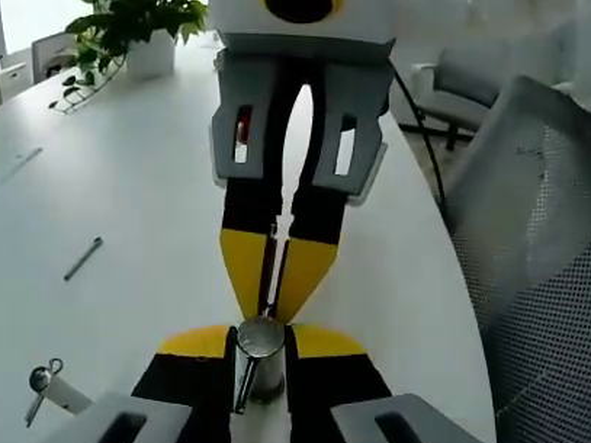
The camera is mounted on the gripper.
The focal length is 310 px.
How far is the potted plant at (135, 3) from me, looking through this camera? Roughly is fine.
About 51 cm.
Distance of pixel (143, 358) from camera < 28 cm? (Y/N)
Y
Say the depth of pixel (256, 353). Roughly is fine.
Approximately 12 cm.
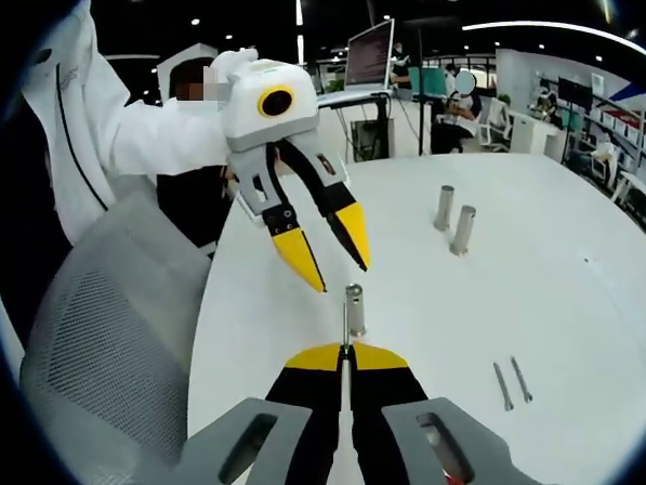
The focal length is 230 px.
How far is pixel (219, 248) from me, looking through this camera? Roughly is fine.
About 35 cm.
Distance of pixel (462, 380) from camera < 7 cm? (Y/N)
N
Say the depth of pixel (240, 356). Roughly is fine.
Approximately 20 cm.
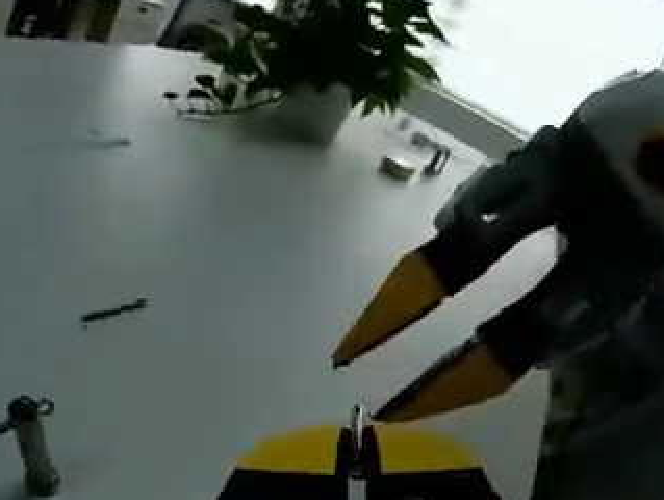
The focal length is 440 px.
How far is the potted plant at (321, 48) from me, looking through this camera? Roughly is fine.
About 74 cm.
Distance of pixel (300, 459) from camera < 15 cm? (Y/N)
Y
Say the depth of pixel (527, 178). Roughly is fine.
Approximately 16 cm.
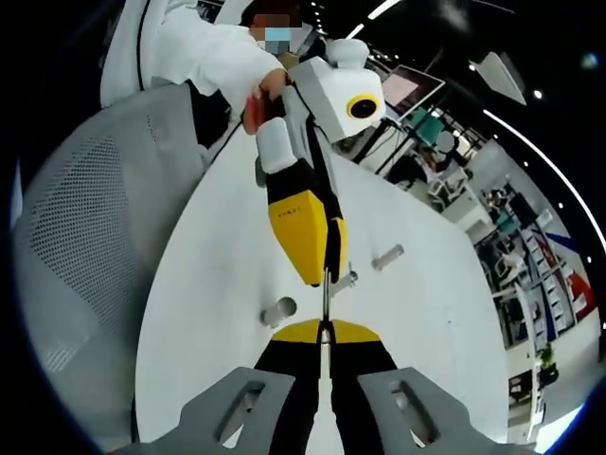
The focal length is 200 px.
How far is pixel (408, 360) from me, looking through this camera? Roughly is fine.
About 27 cm.
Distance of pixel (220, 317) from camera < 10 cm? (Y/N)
N
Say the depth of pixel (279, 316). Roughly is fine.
Approximately 18 cm.
